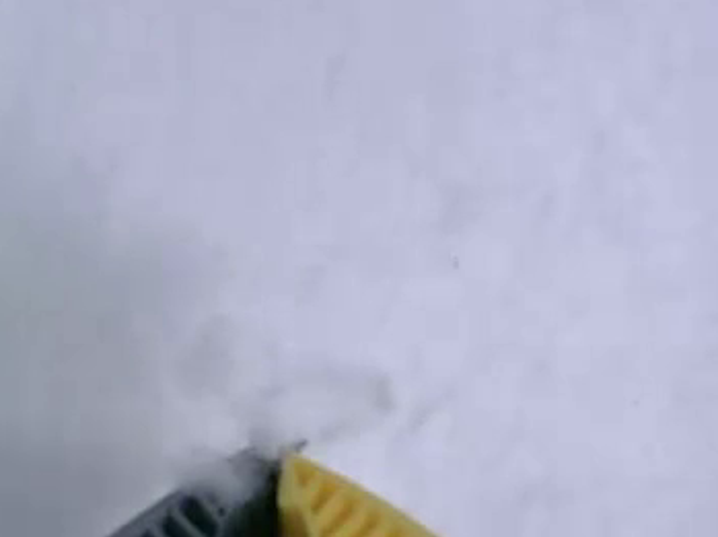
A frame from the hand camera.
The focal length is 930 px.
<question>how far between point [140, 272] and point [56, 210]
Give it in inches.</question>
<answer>0.7 inches</answer>
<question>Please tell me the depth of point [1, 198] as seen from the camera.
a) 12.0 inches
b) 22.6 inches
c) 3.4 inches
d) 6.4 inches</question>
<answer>d</answer>
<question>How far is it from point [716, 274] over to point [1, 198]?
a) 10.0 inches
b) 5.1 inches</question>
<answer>b</answer>
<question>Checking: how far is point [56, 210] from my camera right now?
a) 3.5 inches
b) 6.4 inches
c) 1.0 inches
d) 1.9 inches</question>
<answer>b</answer>
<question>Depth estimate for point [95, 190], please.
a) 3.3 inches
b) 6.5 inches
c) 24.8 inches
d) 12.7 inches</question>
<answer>b</answer>
